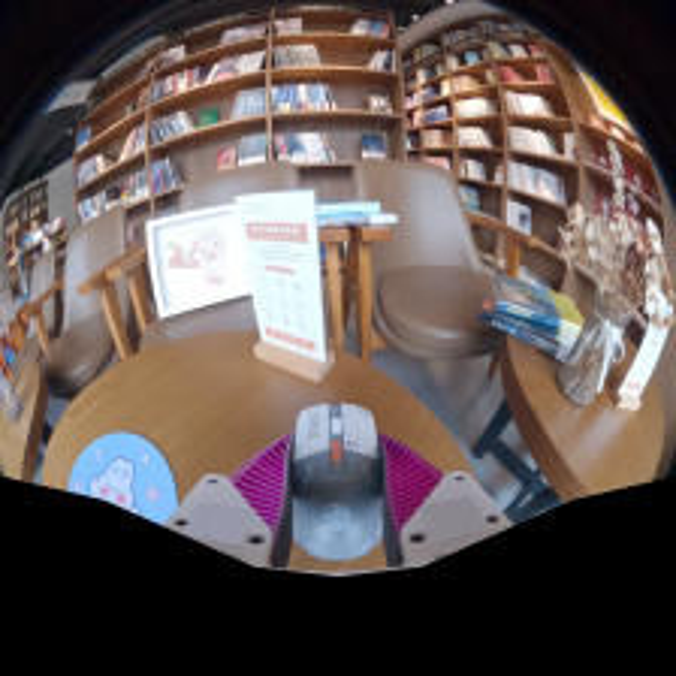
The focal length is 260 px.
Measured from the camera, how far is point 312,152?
1352 millimetres

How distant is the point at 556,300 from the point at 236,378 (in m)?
0.613

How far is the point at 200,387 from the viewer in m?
0.308

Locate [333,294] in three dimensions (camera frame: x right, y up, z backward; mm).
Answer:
(-13, 118, -727)

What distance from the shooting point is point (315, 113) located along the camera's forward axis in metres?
1.183

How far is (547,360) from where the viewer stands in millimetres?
330

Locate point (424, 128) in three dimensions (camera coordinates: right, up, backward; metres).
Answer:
(1.110, 2.693, -2.453)

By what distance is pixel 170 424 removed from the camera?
0.256 meters

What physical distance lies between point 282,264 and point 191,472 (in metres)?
0.239

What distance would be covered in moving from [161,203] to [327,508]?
6.989 ft

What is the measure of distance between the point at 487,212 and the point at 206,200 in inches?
100.11

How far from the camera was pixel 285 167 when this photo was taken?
2.473 ft

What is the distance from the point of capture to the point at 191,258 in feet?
2.131

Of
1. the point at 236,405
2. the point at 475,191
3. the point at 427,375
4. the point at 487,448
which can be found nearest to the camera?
the point at 236,405

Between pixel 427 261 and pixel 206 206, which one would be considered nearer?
pixel 206 206

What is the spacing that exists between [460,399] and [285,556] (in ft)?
3.489

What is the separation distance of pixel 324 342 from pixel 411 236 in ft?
2.377

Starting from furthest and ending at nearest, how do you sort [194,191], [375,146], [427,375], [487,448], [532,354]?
1. [375,146]
2. [427,375]
3. [194,191]
4. [487,448]
5. [532,354]

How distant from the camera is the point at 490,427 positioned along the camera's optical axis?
62.6 centimetres

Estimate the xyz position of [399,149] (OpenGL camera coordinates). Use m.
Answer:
(0.417, 1.264, -1.415)

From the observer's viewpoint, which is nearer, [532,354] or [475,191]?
[532,354]

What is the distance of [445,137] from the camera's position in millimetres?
2215

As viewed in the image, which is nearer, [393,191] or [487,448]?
[487,448]
